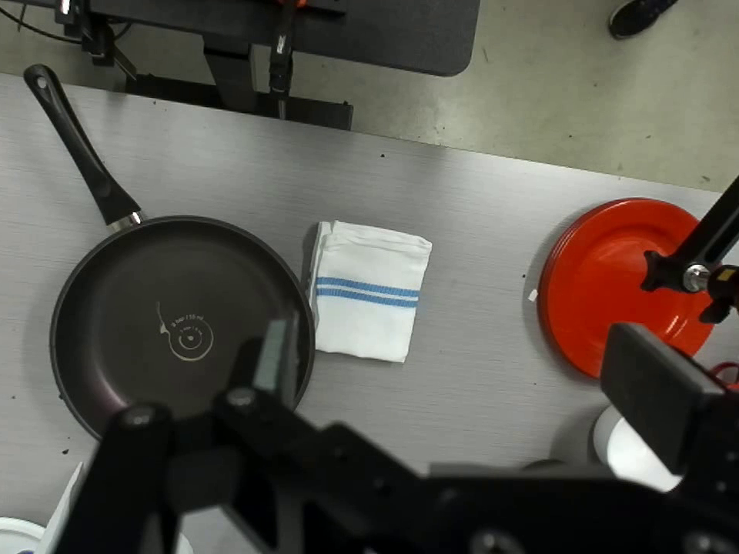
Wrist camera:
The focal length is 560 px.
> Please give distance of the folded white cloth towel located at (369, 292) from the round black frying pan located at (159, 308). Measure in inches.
10.2 in
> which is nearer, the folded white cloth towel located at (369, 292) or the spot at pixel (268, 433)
the spot at pixel (268, 433)
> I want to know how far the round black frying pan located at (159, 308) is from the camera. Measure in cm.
68.1 cm
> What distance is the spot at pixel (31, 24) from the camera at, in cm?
140.9 cm
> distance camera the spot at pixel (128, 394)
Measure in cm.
68.0 cm
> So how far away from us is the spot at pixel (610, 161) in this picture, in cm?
168.8 cm
